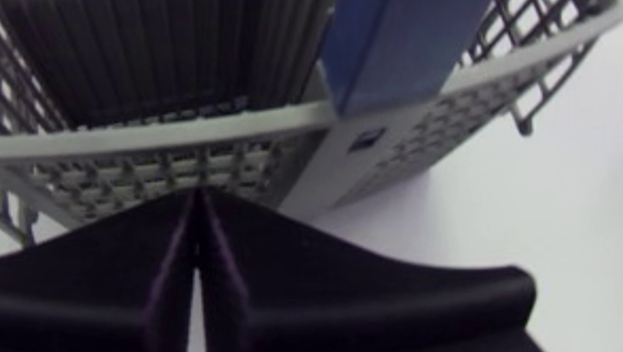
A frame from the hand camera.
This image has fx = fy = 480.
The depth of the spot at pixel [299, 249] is 66 millimeters.
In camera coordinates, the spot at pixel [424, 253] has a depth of 193 millimeters.
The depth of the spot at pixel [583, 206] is 216 millimeters.
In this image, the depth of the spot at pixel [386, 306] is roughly 44 millimeters.
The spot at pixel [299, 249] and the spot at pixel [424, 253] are 138 millimeters apart.
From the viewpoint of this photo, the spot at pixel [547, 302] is 198 millimeters away.
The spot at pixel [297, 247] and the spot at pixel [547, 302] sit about 179 millimeters from each other.
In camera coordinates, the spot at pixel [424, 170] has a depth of 200 millimeters.
